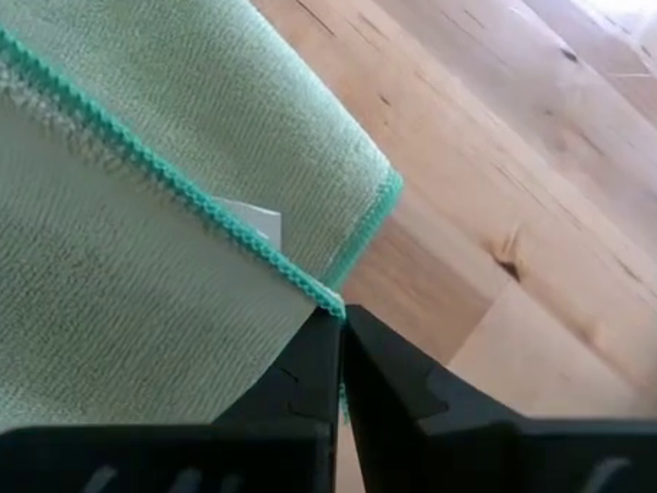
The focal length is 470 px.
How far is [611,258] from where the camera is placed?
0.635ft

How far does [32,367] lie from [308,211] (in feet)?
0.313

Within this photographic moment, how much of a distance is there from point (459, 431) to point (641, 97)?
0.662 ft

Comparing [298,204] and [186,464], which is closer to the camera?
[186,464]

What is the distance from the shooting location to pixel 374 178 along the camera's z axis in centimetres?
15.4

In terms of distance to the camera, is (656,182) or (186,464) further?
(656,182)

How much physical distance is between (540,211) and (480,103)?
48mm

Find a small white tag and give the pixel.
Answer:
(247, 216)

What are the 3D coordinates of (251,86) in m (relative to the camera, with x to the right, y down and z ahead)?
(-0.025, -0.051, 0.147)

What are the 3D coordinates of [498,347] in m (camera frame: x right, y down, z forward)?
(0.064, 0.038, 0.181)

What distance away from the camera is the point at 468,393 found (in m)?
0.067

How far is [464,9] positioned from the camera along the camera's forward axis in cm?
18.4

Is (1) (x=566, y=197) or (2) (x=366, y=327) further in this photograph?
(1) (x=566, y=197)

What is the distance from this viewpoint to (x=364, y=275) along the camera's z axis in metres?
0.170

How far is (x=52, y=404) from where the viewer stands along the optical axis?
13.4 centimetres

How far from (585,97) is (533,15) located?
39 mm

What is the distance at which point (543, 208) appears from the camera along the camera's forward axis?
0.616 ft

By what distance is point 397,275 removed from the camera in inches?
6.81
